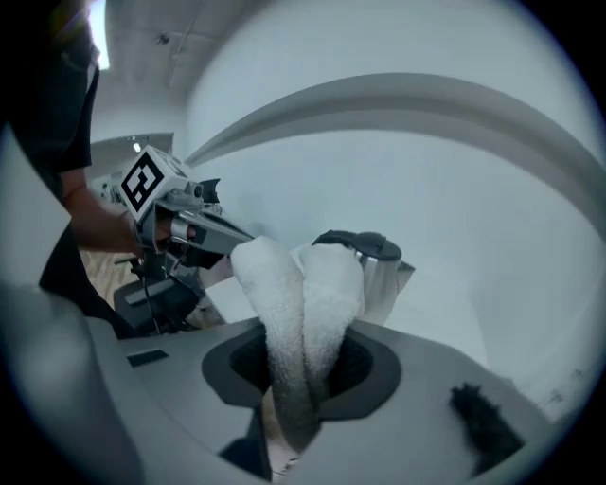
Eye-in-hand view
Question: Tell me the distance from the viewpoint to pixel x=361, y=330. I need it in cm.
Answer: 7.0 centimeters.

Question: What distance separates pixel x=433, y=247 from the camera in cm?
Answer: 45.9 centimeters.

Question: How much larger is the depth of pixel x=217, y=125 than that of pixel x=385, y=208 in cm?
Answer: 38.8 centimeters.

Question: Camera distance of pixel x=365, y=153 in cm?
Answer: 52.1 centimeters.

